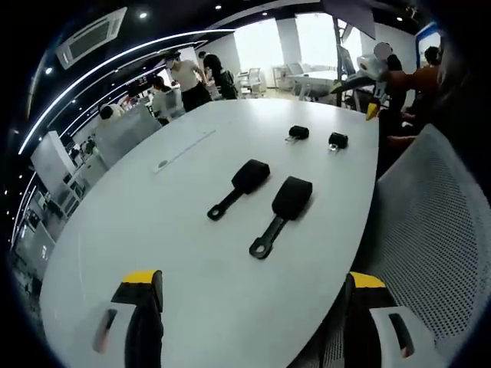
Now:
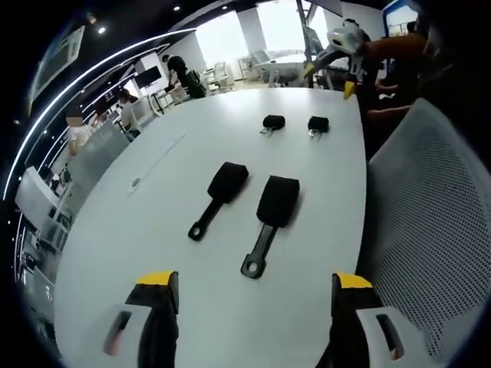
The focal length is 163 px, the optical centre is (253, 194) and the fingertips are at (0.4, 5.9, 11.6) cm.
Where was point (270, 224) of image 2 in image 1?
[281, 216]
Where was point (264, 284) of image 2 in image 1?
[269, 265]
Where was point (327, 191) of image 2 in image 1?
[337, 197]
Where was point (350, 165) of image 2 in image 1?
[360, 179]
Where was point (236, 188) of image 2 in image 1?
[257, 183]
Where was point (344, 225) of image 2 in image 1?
[346, 227]
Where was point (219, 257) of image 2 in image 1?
[232, 237]
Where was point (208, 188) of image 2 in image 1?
[232, 178]
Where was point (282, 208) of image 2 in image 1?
[294, 204]
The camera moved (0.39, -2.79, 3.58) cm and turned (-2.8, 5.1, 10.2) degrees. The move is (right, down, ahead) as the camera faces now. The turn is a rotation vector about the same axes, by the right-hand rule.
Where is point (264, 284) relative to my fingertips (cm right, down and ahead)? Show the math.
In image 1: (269, 265)
Lens distortion: too large to triangulate
Estimated depth ≈ 19.1 cm
Right of the camera ≈ 1.5 cm
Down from the camera ≈ 11.8 cm
Offset = (right, down, depth) - fingertips = (1.5, 11.8, 19.1) - (0.4, 5.9, 11.6) = (1.1, 5.9, 7.5) cm
Between the fingers? no
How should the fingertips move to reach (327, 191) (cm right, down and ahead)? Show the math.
In image 1: (337, 197)
Lens distortion: small
With the camera's turn undone = (337, 197) rotated by (2.8, -5.1, -10.2) degrees = (318, 176)
Parallax in y = 176 - 191 = -15 px
Pixels from centre = 176 - 194 = -18 px
Depth = (focal length · move down - pixels from centre · move ahead) / parallax = (163 · (-2.79) - (-18) · 3.58) / (-15) = (-454.77 - (-64.44)) / (-15) = -390.33 / (-15) = 26.0 cm
Right of the camera ≈ 13.0 cm
Down from the camera ≈ -0.6 cm
Offset = (right, down, depth) - fingertips = (13.0, -0.6, 26.0) - (0.4, 5.9, 11.6) = (12.6, -6.5, 14.4) cm
Between the fingers? no
